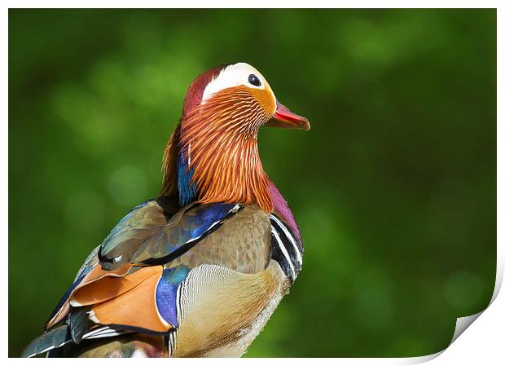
1. How far is the mandarin duck from me, looking through this camera, in inches?
30.8
